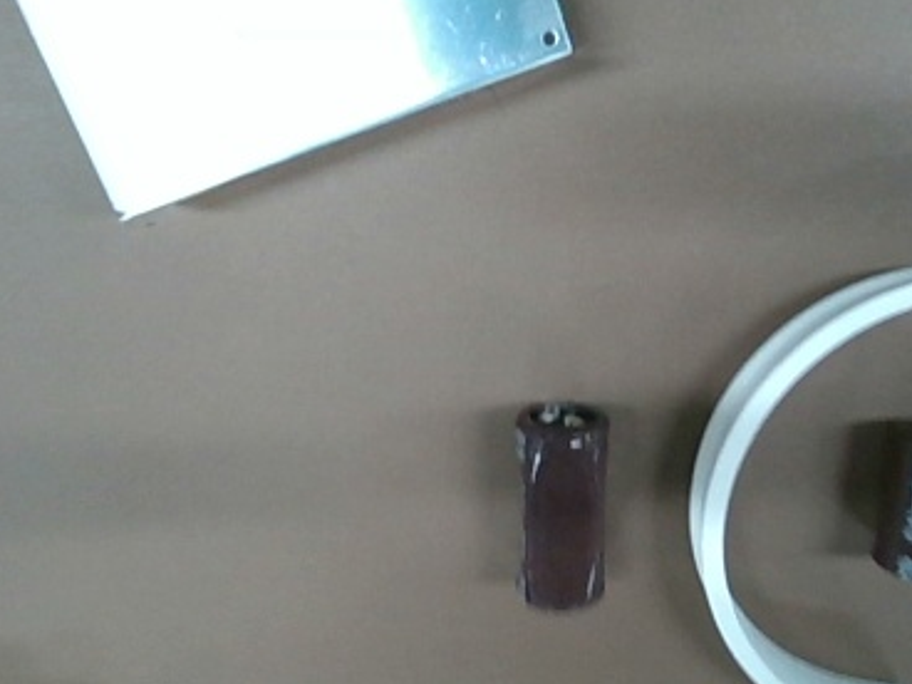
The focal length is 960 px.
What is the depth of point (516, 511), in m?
0.33
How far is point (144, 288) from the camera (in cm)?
30.1
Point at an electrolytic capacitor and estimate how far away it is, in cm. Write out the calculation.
Pixel: (561, 434)
Opposite edges: (562, 402), (562, 608)
Size in pixels = 608 − 402 = 206 px
Physical size ≈ 6.6 cm
Distance from the camera = focal length × physical size ÷ size in pixels = 960 × 6.6 ÷ 206 = 30.8 cm
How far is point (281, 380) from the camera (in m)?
0.31
